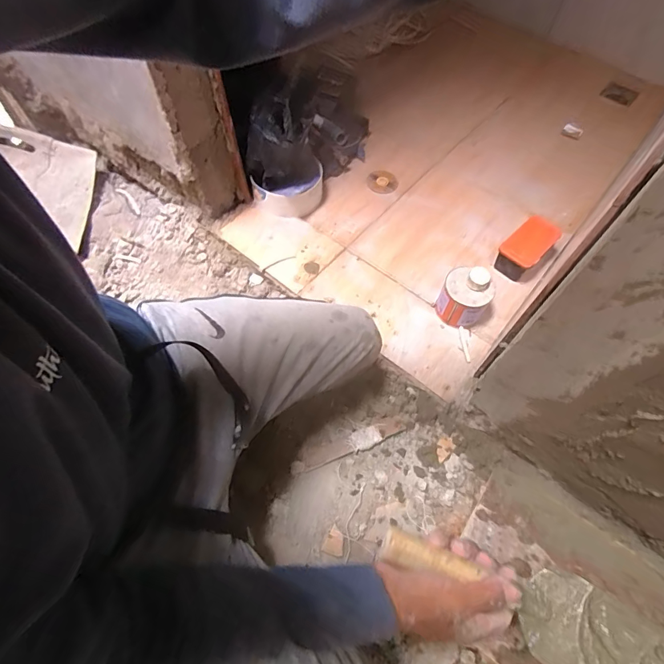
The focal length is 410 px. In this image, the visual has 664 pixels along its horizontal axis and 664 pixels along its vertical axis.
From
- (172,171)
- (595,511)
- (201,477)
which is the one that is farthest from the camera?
(172,171)

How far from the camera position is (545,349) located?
49.8 centimetres

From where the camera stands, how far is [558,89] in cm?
135.9

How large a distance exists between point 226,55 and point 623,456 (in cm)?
61.9

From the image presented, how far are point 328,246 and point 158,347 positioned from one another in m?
0.604

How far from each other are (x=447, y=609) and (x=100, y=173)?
140.9cm

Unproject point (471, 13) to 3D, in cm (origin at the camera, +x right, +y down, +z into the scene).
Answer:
(55.0, -125.6, 161.1)

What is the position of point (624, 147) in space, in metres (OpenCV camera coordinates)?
(0.868, -0.547, 1.210)

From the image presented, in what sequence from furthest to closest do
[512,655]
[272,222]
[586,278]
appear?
[272,222], [512,655], [586,278]

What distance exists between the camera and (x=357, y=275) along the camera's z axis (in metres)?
0.958

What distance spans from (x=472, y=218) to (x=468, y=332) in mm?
333

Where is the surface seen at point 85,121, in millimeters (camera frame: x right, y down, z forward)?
(-668, -572, 1109)

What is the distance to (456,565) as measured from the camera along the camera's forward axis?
0.390 metres

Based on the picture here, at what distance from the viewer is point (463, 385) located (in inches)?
32.70

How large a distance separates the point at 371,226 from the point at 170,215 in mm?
527

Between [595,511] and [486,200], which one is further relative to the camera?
[486,200]

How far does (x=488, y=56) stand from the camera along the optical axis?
1538 mm

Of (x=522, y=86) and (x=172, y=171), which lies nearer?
(x=172, y=171)

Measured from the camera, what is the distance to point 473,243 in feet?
3.263

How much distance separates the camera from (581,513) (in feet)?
2.306

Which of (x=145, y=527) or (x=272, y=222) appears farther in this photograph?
(x=272, y=222)

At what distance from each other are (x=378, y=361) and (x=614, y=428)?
435mm

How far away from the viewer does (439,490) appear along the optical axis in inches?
28.44
